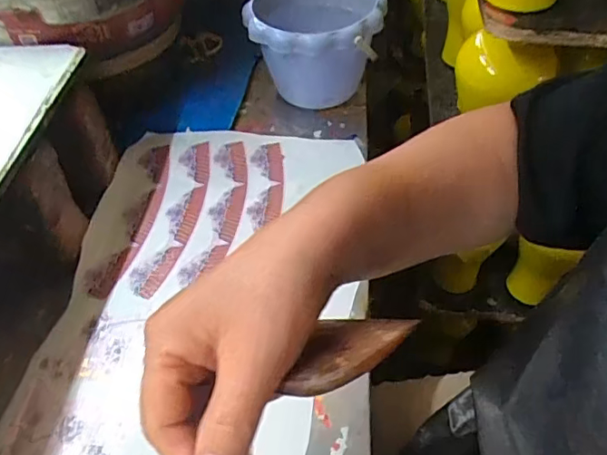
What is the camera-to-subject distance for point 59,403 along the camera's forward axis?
0.42 meters

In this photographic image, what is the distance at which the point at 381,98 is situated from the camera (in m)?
1.34

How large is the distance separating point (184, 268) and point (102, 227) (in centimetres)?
10.3

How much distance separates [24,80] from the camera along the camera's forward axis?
0.47m

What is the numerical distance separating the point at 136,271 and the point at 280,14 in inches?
15.71

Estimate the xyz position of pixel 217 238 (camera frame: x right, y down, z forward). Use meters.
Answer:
(-0.084, 0.011, 0.522)

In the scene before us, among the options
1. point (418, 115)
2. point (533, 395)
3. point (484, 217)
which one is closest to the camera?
point (533, 395)

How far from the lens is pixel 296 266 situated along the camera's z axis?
23.6cm

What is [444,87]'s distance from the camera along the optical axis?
854 mm

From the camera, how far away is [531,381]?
0.27 metres

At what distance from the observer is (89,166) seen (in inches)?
20.26

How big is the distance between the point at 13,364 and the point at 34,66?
264mm

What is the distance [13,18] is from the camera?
492 mm

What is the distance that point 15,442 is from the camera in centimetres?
40.0

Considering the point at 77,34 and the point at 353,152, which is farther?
the point at 353,152

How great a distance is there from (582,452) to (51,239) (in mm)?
426

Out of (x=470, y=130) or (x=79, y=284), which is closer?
(x=470, y=130)

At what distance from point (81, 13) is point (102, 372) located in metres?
0.33

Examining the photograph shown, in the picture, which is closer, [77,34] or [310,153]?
[77,34]

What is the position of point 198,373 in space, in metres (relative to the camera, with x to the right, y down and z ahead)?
(-0.047, 0.066, 0.240)

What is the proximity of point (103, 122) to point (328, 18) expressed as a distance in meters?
0.33

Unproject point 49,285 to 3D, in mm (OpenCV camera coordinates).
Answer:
(-222, 50, 472)

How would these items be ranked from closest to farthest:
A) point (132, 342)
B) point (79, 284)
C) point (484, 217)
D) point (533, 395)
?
point (533, 395) < point (484, 217) < point (132, 342) < point (79, 284)
